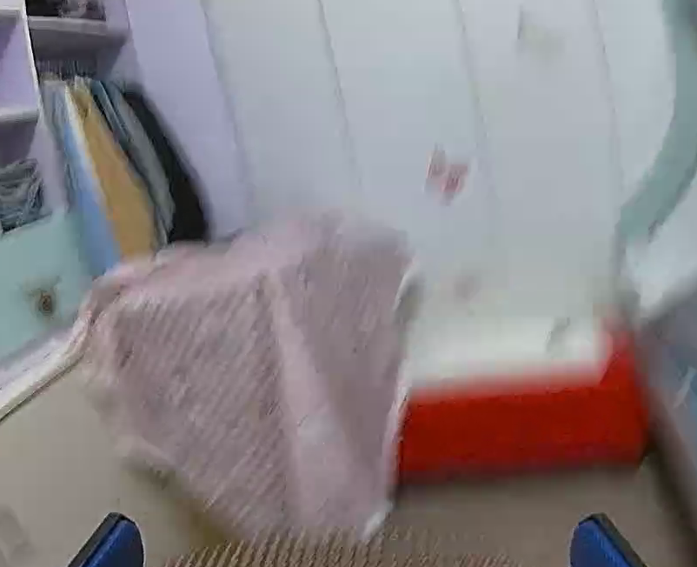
Between the surface at (464, 491) and the surface at (11, 339), how far is it, in m?
Answer: 1.26 meters.
Between the surface at (564, 352) and the surface at (302, 207), how far is it, in m?
Answer: 0.89 meters.
Between the surface at (471, 452) and the surface at (246, 228), how far is it, in m?
Answer: 0.95 meters.
